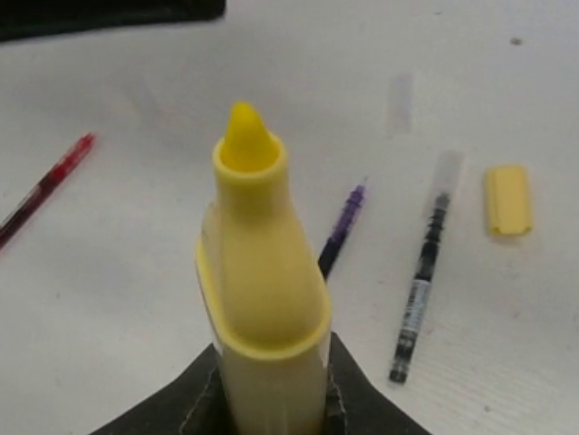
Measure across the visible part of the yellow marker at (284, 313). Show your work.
True span ≈ 1.4 cm
Endpoints: (213, 330), (329, 303)
Apparent span = sqrt((329 - 213)^2 + (330 - 303)^2) = 119 px
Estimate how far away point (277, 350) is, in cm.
7.3
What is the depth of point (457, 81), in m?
0.393
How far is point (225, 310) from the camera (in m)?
0.070
